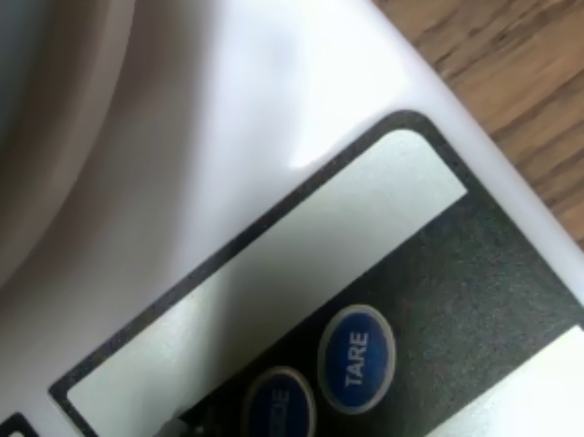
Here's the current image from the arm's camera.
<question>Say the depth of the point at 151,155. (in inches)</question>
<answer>3.8 in</answer>
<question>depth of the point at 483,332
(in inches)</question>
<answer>3.8 in</answer>
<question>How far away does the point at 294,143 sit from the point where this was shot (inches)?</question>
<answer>3.8 in</answer>
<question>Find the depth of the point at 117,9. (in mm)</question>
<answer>95 mm</answer>
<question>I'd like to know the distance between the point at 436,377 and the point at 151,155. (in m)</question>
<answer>0.052 m</answer>
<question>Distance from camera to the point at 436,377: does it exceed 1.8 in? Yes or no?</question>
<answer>yes</answer>
